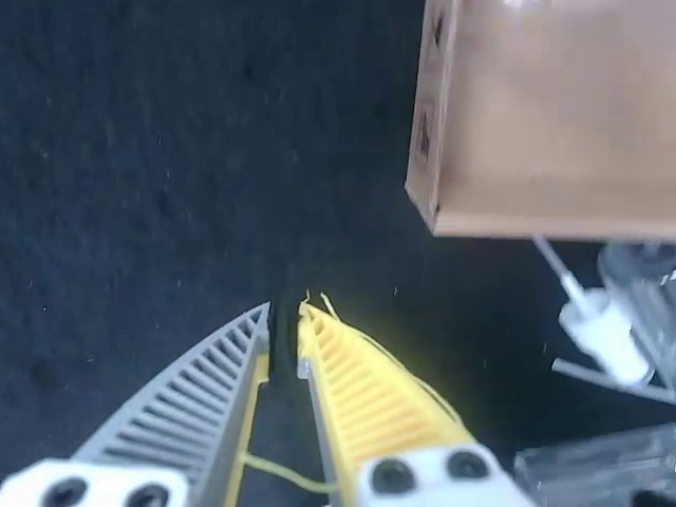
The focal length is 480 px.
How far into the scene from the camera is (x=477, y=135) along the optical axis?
0.189 m

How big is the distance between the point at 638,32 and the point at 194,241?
0.619ft

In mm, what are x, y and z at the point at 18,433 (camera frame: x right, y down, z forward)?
(-148, 90, 232)

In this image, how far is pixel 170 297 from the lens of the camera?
208mm

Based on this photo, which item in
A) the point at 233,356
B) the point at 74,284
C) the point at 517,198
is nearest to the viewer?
the point at 233,356

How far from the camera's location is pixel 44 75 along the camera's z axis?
17.6 centimetres

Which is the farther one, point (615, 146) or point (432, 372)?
point (432, 372)

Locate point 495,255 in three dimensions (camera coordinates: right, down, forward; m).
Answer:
(0.072, 0.003, 0.203)

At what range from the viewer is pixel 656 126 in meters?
0.188

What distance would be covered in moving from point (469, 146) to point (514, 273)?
0.192ft

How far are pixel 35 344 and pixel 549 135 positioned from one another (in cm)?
23.5

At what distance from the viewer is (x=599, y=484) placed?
0.215 m

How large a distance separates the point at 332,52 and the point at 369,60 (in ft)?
0.046

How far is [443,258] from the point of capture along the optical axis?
0.204 meters

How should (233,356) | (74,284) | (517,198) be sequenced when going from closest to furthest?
(233,356), (517,198), (74,284)

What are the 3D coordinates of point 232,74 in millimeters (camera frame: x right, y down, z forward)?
(-34, -64, 178)

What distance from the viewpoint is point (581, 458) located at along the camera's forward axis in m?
0.225

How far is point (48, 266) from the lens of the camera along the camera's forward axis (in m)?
0.201

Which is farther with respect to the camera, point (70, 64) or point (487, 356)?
point (487, 356)

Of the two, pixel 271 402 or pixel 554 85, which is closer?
pixel 554 85

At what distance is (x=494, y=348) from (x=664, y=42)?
138mm

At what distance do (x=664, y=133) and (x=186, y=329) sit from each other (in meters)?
0.212

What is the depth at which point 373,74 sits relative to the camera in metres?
0.179
